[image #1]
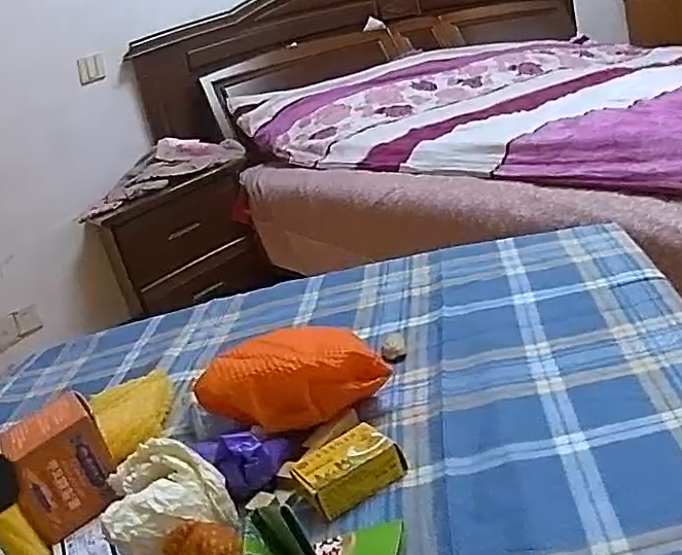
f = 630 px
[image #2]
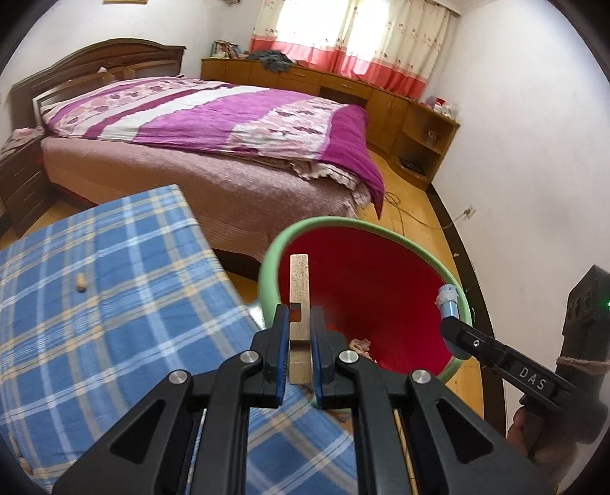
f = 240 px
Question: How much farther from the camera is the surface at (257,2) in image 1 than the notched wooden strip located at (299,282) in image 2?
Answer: 1.99 meters

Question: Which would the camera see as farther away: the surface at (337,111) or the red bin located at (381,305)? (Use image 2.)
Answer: the surface at (337,111)

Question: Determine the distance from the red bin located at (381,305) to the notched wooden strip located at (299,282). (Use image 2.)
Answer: 0.29 meters

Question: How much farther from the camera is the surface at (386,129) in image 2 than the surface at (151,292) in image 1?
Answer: 0.53 meters

